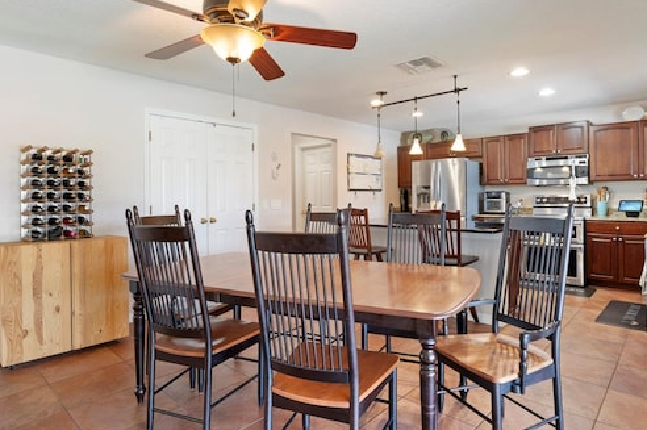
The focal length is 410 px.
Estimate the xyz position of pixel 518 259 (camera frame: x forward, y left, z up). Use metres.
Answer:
(2.12, -1.03, -0.23)

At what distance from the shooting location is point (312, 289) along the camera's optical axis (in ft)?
5.59

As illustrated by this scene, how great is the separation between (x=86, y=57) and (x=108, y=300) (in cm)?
199

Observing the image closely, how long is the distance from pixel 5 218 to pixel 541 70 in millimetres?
4638

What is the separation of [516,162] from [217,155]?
4123 millimetres

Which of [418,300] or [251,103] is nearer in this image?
[418,300]

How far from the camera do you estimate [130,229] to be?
6.87 feet

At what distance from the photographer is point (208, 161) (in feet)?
14.7

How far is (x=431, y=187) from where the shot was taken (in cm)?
620

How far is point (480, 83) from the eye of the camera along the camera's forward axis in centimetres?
407

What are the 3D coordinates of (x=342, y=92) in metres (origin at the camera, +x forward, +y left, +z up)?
(4.48, -0.22, 1.36)

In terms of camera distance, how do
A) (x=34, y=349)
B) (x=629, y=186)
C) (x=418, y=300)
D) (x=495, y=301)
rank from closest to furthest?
(x=418, y=300), (x=495, y=301), (x=34, y=349), (x=629, y=186)

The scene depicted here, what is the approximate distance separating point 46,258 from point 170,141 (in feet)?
5.26

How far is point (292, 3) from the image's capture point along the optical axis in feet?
7.86

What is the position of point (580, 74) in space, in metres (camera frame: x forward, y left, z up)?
(3.75, -2.46, 1.35)

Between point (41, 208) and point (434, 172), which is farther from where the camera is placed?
point (434, 172)

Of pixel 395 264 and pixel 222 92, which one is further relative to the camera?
pixel 222 92

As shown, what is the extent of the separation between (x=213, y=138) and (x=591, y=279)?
4.82 metres

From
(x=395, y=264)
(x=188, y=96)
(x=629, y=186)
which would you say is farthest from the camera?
(x=629, y=186)

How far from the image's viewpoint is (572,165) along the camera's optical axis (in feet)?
17.0

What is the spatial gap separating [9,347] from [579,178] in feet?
19.8

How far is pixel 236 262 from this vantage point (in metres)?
2.67

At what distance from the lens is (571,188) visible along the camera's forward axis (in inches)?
207
